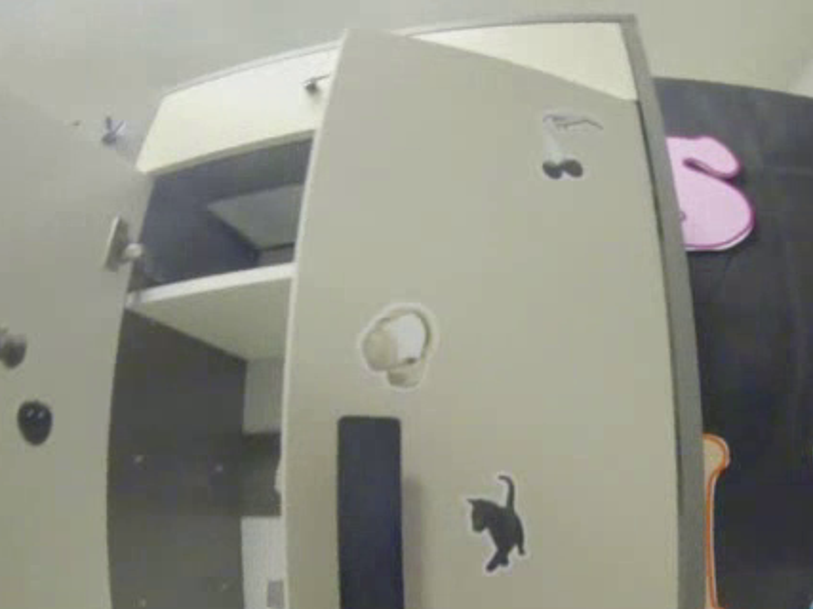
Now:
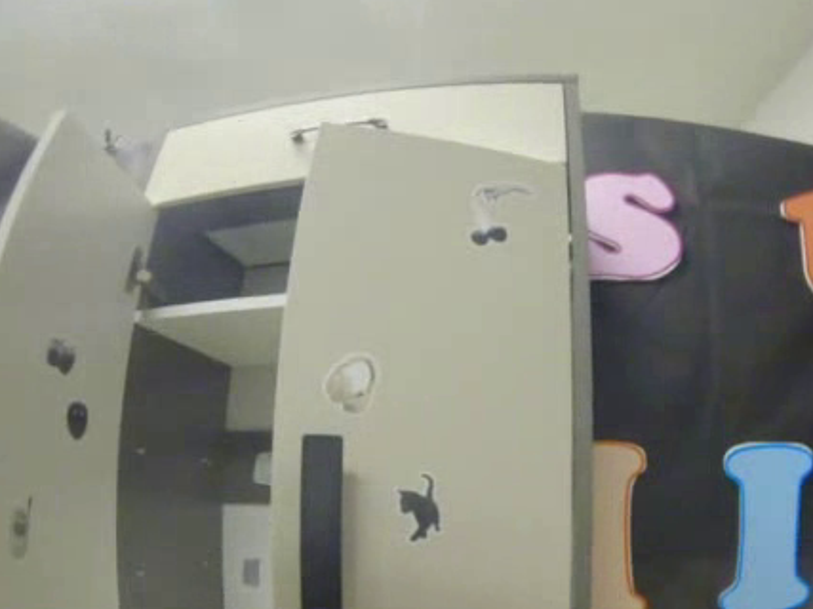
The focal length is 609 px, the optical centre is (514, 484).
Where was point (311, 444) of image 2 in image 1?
[350, 429]
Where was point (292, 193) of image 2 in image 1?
[303, 147]
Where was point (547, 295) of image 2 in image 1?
[634, 241]
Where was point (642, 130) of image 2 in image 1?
[693, 93]
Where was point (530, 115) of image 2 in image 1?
[588, 52]
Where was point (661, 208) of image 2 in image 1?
[725, 173]
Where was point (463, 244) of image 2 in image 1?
[531, 178]
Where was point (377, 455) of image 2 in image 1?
[434, 450]
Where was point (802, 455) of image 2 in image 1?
out of view
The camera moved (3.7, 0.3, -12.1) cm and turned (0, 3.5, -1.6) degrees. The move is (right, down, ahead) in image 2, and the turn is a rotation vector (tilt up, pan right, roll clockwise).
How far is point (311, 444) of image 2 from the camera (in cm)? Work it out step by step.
In image 1: (350, 429)
Lens distortion: too large to triangulate
Depth ≈ 43.3 cm
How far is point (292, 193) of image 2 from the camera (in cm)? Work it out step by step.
In image 1: (303, 147)
Lens distortion: too large to triangulate
Depth ≈ 57.0 cm
